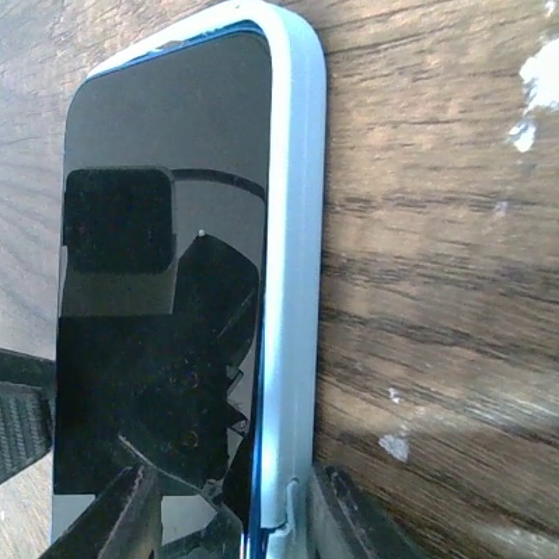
Q: What planar nudge makes the fingers point straight at the phone located at x=195, y=145? Reply in plain English.
A: Lining up the fingers on the phone located at x=195, y=145 means moving them 1 cm to the left and 6 cm up.
Q: What is the depth value of the phone located at x=195, y=145? Reply in plain English.
A: Measured from the camera, the phone located at x=195, y=145 is 10 cm away.
